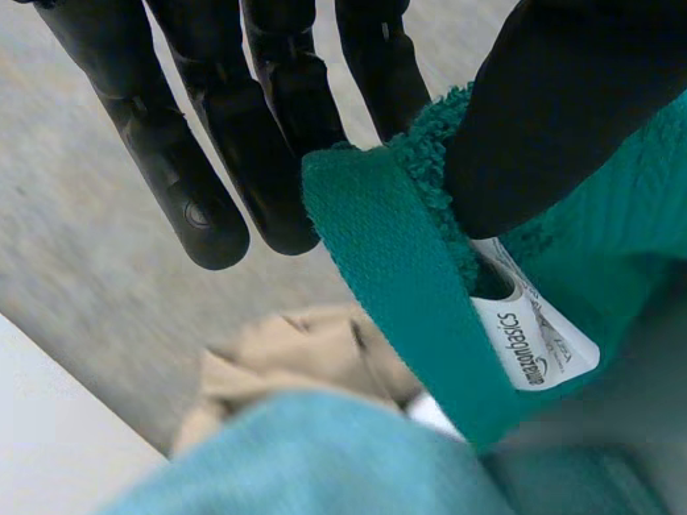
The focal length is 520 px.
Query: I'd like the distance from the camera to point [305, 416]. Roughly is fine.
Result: 14 inches
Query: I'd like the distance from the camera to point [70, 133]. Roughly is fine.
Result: 24 inches
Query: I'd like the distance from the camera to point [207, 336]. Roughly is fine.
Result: 25 inches
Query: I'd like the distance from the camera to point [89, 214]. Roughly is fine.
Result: 25 inches
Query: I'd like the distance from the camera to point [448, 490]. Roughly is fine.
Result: 10 inches
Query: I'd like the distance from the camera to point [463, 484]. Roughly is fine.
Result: 11 inches
